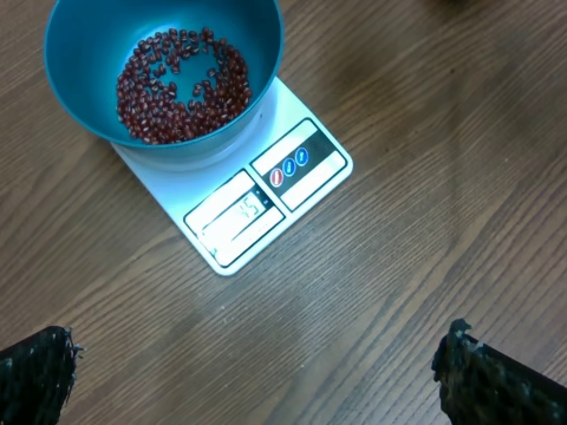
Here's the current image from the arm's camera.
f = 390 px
Query: how far away is the bright blue bowl @ x=83, y=59 from the camera in this shot
[cm] Leave out the unit.
Result: 29.0
Query: Range to the beans @ x=181, y=87? [cm] Leave out the unit.
Result: 32.2
Query: Tell me how far into the scene point x=53, y=24 sits, measured from the camera. [cm] Leave out the unit.
Result: 26.0
Query: Okay, how far behind point x=84, y=386 does point x=554, y=233 sit? [cm] Leave out the unit.
Result: 4.6
